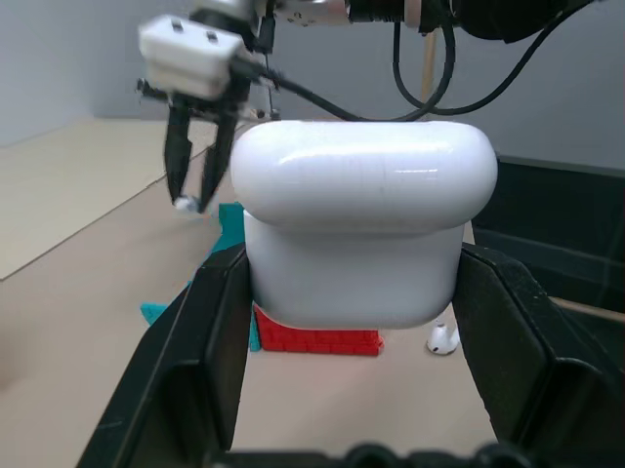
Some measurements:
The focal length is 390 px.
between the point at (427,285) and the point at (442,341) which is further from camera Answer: point at (442,341)
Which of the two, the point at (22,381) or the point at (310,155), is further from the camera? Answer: point at (22,381)
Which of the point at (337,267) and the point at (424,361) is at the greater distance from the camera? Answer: point at (424,361)
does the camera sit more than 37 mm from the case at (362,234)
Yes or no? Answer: yes
